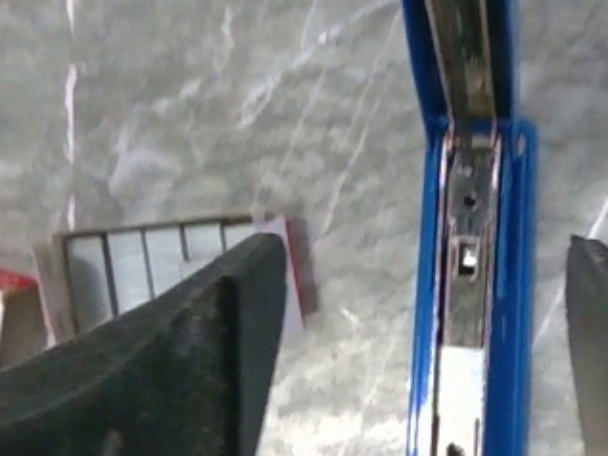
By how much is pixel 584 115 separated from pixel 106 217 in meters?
0.156

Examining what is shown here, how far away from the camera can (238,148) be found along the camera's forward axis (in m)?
0.268

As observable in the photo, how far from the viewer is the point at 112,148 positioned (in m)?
0.282

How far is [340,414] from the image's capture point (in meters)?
0.270

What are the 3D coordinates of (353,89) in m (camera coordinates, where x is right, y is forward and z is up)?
(0.016, 0.253, 0.042)

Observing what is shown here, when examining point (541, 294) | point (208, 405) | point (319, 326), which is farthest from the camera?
point (319, 326)

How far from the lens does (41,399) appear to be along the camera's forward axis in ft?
0.284

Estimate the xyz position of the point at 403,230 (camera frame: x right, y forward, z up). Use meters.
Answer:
(0.031, 0.254, -0.001)

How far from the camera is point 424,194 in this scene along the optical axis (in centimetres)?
24.0

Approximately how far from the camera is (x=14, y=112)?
29.1 centimetres

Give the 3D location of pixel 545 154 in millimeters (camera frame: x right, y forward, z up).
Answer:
(71, 237, 21)

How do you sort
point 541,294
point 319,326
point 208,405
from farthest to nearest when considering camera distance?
point 319,326 > point 541,294 > point 208,405

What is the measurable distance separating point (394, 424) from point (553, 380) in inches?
2.04

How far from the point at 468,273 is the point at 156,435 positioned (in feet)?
0.459

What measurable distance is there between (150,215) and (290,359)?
0.064 meters

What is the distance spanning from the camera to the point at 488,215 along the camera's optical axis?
8.57 inches

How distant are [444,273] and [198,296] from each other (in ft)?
0.379

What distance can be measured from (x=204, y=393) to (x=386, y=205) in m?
0.151

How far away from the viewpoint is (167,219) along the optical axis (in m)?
0.279

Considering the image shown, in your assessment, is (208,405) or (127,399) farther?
(208,405)

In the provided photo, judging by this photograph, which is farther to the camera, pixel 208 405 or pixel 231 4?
pixel 231 4

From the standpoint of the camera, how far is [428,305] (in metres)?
0.248
